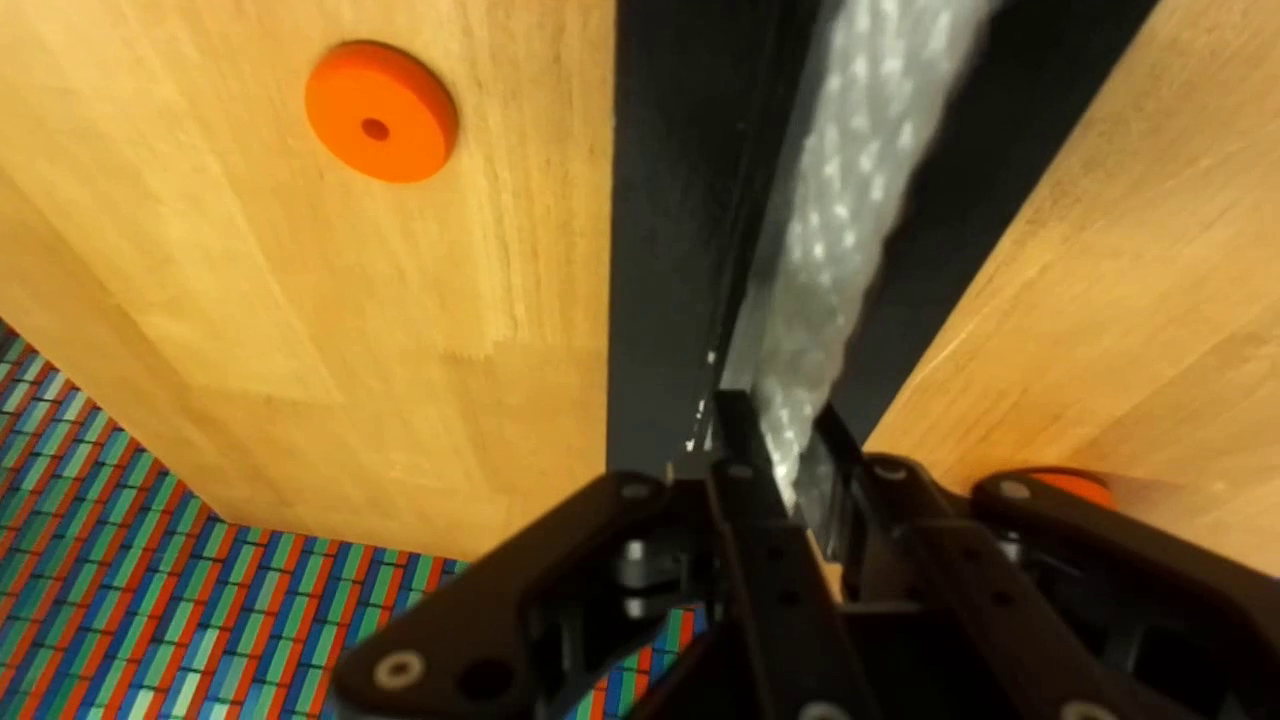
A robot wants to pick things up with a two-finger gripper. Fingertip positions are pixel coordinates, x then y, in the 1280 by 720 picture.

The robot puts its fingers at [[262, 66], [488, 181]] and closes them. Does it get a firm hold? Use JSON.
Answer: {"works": true}

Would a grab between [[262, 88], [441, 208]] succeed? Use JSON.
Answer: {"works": false, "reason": "slips"}

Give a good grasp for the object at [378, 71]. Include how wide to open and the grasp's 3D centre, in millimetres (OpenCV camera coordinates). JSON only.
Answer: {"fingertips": [[270, 40], [488, 169]], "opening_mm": 60, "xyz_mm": [-67, -67, 192]}

